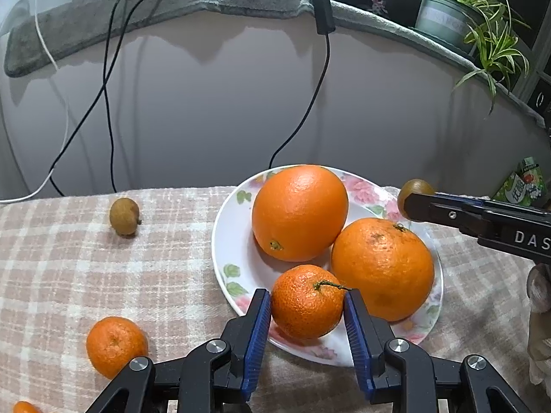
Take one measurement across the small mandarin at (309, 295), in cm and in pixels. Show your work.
Physical span ≈ 3.9 cm
Endpoints: (289, 340), (322, 268)
Span in pixels = sqrt((322 - 289)^2 + (340 - 268)^2) = 79 px
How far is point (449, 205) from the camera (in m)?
0.15
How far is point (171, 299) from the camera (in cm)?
15.9
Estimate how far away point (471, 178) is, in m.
0.59
